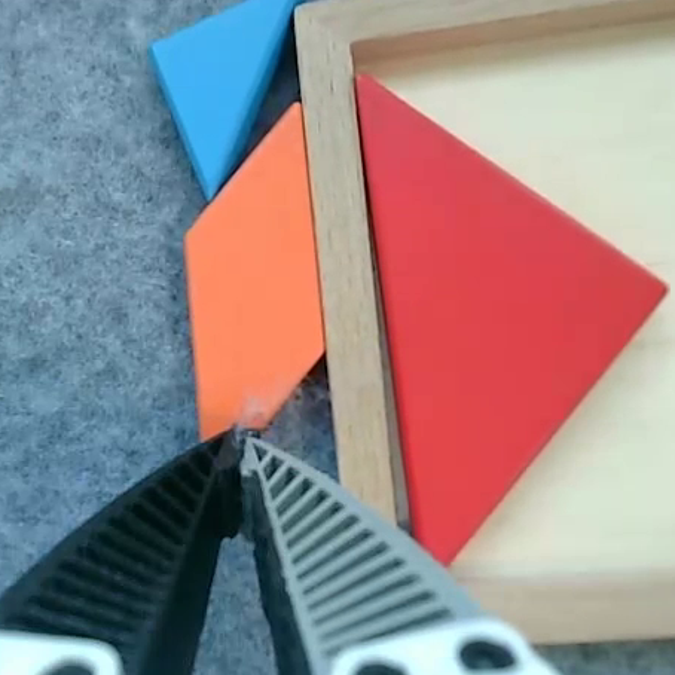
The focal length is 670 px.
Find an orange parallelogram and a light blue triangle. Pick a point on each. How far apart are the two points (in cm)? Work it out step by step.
Orange parallelogram: at (253, 281), depth ~ 12.5 cm
Light blue triangle: at (222, 73), depth ~ 12.9 cm
Gap in the image plane ~ 4.1 cm
Depth gap = 12.9 - 12.5 = 0.4 cm
Total distance = sqrt(gap in the image plane**2 + depth gap**2) = sqrt(4.1**2 + 0.4**2) = 4.1 cm
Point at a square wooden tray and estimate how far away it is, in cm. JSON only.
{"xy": [344, 274], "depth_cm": 12.3}
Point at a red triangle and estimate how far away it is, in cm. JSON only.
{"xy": [489, 318], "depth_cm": 11.8}
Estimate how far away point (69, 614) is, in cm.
8.1
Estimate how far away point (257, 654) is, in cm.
12.7
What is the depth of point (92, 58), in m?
0.140
